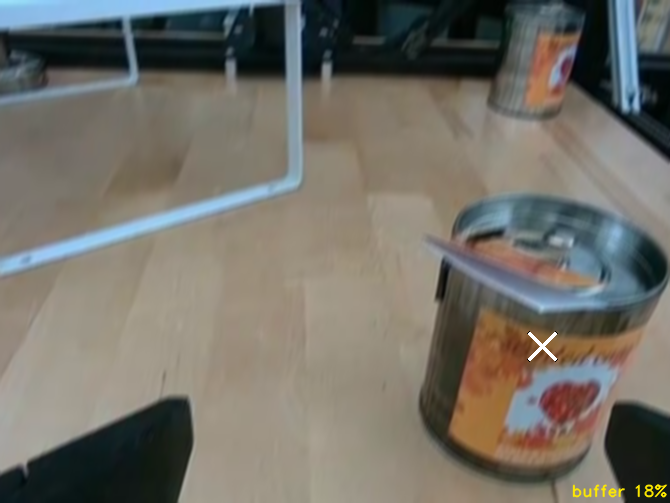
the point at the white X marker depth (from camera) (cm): 18.6
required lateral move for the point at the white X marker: right
